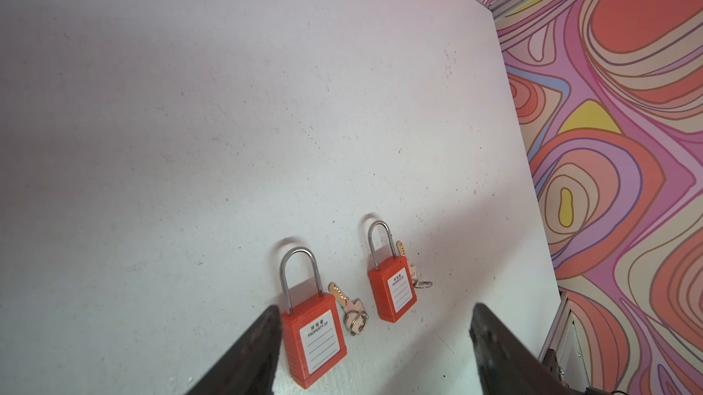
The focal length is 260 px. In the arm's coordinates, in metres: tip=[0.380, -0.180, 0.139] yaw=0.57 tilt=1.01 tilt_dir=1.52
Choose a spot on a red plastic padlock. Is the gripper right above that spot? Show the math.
Red plastic padlock: at (316, 341)
Spot straight below the gripper: (250, 290)
Offset right in the picture ≈ 0.043 m
Offset up in the picture ≈ -0.033 m
Picture right, in the arm's axes = (cos(yaw), sin(yaw)) = (cos(0.57), sin(0.57)) = (0.842, 0.540)
Picture up, in the arm's axes = (-sin(yaw), cos(yaw)) = (-0.540, 0.842)
Move = offset right × picture right + offset up × picture up = 0.043 × (0.842, 0.540) + (-0.033) × (-0.540, 0.842) = (0.054, -0.005) m
New position = tip + move = (0.380, -0.180) + (0.054, -0.005) = (0.434, -0.185) m
Length of the move = √(0.054² + (-0.005)²) = 0.054 m
Lined up (within 0.02 m)? 0.054 ≥ 0.02, so no
